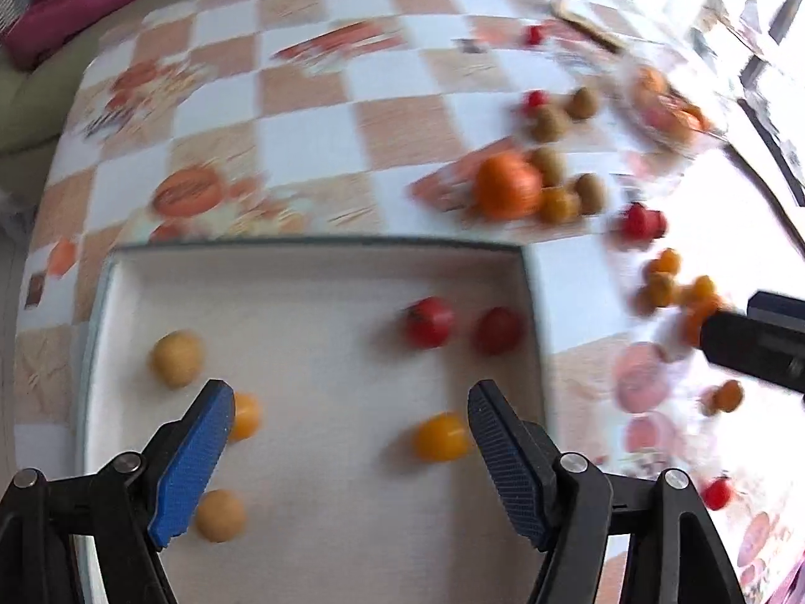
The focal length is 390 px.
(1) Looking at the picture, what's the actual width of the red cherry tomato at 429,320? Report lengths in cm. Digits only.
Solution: 2.3
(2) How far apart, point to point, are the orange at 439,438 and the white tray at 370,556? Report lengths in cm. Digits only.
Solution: 6.5
